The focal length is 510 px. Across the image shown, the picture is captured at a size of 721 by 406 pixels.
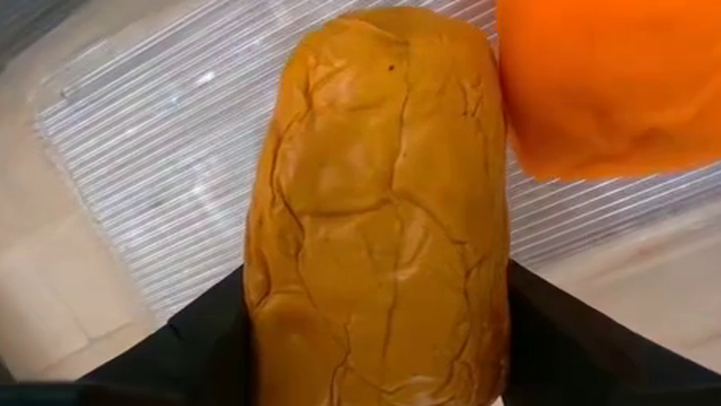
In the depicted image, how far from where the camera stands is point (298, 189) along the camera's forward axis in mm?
79

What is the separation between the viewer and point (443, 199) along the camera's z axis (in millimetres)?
79

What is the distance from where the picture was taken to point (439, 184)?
0.078 m

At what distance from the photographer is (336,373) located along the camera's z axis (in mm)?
80

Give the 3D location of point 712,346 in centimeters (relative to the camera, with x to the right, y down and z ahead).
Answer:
(11.0, 4.5, 17.1)

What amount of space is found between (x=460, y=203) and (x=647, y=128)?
44 millimetres

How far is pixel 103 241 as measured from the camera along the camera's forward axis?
171 millimetres

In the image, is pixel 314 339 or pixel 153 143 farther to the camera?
pixel 153 143

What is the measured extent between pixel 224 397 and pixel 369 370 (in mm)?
23

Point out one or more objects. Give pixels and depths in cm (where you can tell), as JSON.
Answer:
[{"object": "clear ribbed plastic bin", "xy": [167, 158]}, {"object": "orange fruit", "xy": [657, 32], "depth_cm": 9.1}]

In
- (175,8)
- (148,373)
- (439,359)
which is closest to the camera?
(148,373)

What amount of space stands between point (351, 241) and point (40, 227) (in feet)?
0.475

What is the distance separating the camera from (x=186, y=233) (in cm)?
16.9

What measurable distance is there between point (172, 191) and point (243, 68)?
47 millimetres

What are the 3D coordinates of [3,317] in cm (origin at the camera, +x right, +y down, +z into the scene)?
(-13.4, 4.3, 17.9)

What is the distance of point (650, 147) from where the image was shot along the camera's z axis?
0.101 metres

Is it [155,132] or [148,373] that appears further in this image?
[155,132]

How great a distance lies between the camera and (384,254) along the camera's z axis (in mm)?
78
